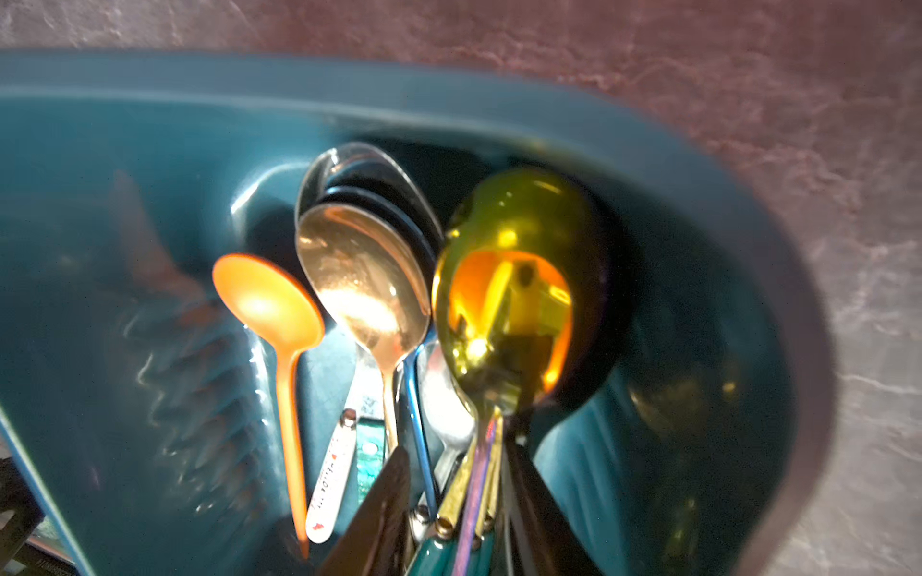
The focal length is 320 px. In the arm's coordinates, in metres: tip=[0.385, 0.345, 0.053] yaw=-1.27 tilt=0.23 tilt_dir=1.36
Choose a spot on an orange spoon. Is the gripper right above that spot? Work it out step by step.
Orange spoon: pixel (270, 303)
Where the gripper would land: (468, 419)
Error right in the picture ≈ -0.070 m
Error up in the picture ≈ 0.035 m
Picture right, in the arm's axes = (cos(yaw), sin(yaw)) = (cos(-1.27), sin(-1.27)) = (0.296, -0.955)
Picture up, in the arm's axes = (-sin(yaw), cos(yaw)) = (0.955, 0.296)
Move = error right · picture right + error up · picture up = -0.070 · (0.296, -0.955) + 0.035 · (0.955, 0.296) = (0.013, 0.077) m
Target = tip + move = (0.385, 0.345) + (0.013, 0.077) = (0.398, 0.422) m
Distance to move = √(0.013² + 0.077²) = 0.078 m
Lined up (within 0.02 m)? 0.078 ≥ 0.02, so no
